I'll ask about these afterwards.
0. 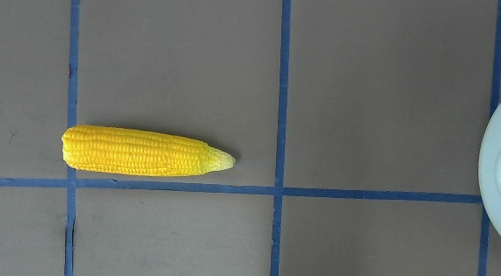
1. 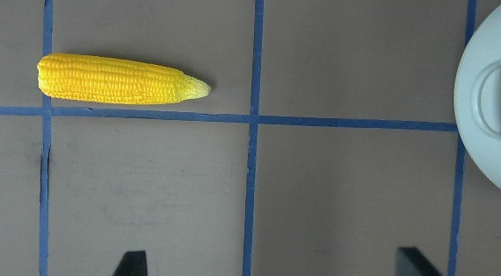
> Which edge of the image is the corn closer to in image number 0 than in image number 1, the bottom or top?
bottom
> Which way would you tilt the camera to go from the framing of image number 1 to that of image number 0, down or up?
up
